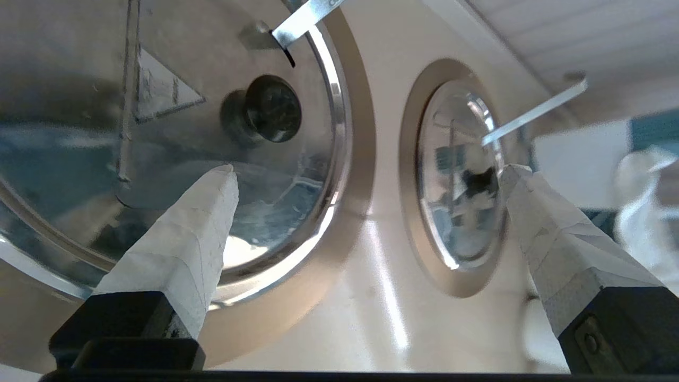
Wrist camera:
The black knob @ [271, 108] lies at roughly 23.6 centimetres from the camera.
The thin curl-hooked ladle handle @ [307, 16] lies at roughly 23.7 centimetres from the camera.
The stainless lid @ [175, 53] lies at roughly 20.1 centimetres from the camera.
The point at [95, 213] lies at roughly 16.7 centimetres from the camera.
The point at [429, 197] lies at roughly 38.8 centimetres from the camera.
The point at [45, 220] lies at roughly 15.2 centimetres from the camera.
